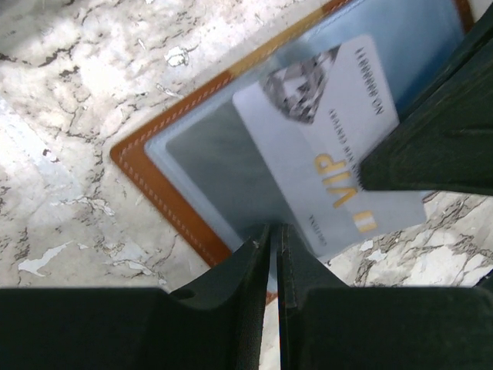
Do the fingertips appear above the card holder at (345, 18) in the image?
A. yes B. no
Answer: B
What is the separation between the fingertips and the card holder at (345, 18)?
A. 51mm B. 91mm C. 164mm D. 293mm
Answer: B
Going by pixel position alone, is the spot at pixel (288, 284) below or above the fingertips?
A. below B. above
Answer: A
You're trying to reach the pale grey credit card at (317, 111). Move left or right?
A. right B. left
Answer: A
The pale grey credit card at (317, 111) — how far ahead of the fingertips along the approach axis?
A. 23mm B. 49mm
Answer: A
